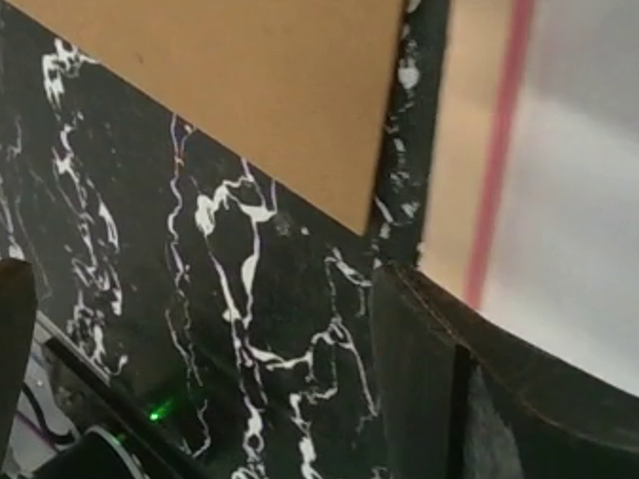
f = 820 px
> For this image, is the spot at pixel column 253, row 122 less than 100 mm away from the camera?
no
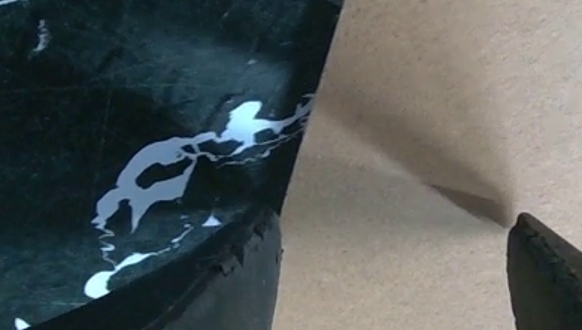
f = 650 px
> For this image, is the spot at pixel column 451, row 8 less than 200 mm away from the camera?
yes
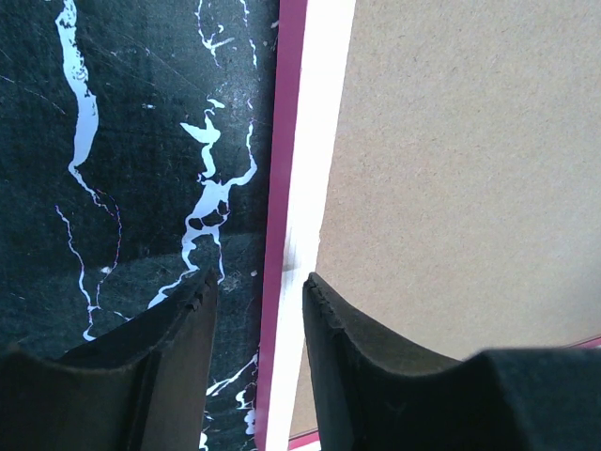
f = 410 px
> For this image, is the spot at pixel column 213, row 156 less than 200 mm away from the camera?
yes
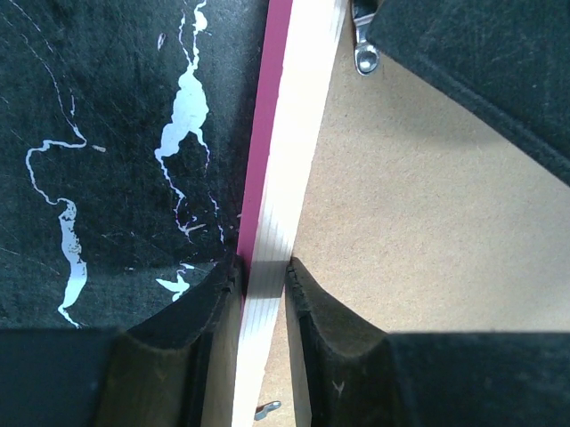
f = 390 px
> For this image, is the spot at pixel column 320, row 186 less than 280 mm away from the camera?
yes
